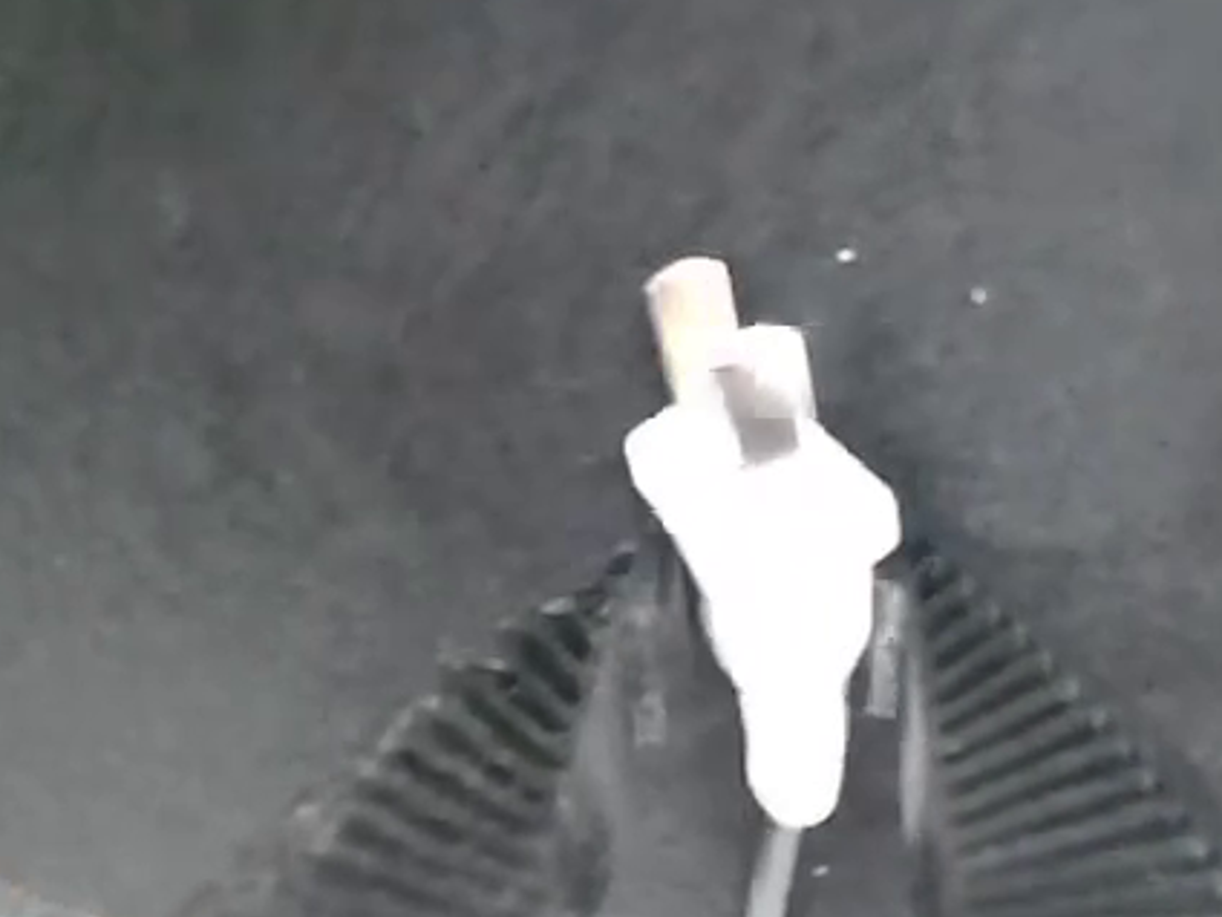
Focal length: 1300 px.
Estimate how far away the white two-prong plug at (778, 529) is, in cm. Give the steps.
Actual size ~ 1.8 cm
Edge pixels: (686, 566), (887, 488)
Size in the image = sqrt((887 - 686)**2 + (566 - 488)**2) = 216 px
Depth = focal length * actual size / size in the image = 1300 * 1.8 / 216 = 10.8 cm
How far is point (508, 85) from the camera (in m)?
0.10
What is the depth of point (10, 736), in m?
0.13
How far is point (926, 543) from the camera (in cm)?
11.6
